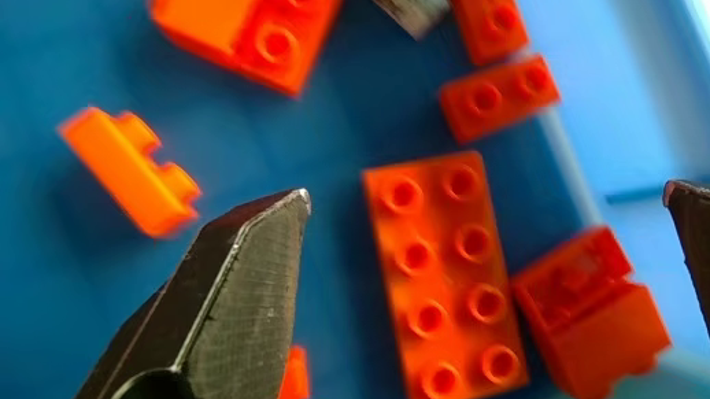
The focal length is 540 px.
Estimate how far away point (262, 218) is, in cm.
7.8
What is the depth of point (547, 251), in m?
0.149
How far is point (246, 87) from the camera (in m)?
0.138
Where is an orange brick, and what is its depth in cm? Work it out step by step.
Position in the image: (440, 254)
Opposite edges: (387, 294), (504, 270)
Size in the image = sqrt((504 - 387)^2 + (294 - 270)^2) = 119 px
Actual size ≈ 3.0 cm
Distance = focal length * actual size / size in the image = 540 * 3.0 / 119 = 13.6 cm
